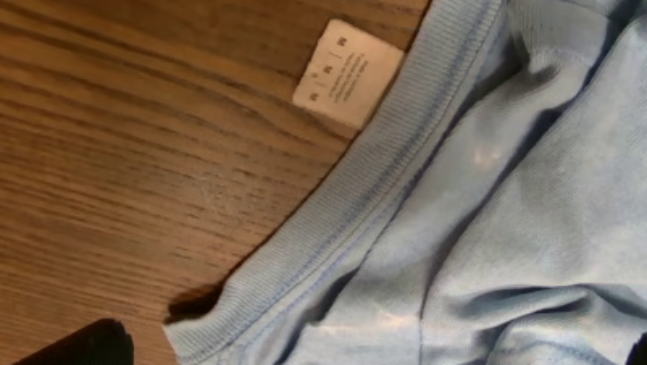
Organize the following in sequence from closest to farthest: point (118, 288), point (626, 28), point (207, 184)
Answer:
point (626, 28) < point (207, 184) < point (118, 288)

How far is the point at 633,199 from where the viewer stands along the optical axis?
13.9 cm

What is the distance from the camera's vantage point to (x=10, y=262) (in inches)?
7.40

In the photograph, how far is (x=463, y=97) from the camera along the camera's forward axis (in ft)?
0.470

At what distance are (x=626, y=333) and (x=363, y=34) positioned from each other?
0.437 ft

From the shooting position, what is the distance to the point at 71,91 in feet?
0.506

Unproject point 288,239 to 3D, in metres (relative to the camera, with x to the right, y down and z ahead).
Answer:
(-0.011, 0.019, 0.174)

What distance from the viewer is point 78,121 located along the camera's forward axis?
0.522 ft

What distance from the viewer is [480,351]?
18.4 centimetres

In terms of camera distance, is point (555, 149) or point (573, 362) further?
point (573, 362)

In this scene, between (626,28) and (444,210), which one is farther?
(444,210)

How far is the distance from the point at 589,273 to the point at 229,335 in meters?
0.123

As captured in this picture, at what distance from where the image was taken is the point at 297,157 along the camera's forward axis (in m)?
0.161

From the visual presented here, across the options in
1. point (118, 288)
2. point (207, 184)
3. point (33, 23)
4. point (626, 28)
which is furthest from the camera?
point (118, 288)

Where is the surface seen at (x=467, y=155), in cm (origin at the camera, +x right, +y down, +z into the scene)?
(4.2, -0.8, 15.0)

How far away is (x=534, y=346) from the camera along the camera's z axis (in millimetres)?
175

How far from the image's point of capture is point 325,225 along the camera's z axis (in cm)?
17.0

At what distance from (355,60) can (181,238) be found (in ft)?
0.274

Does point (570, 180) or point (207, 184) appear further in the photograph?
point (207, 184)

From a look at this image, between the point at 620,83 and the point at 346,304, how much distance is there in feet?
0.352

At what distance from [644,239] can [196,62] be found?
13.9 centimetres

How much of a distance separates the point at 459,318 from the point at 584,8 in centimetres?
10.3

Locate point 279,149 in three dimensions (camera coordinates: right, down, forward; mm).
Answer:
(-13, -10, 160)
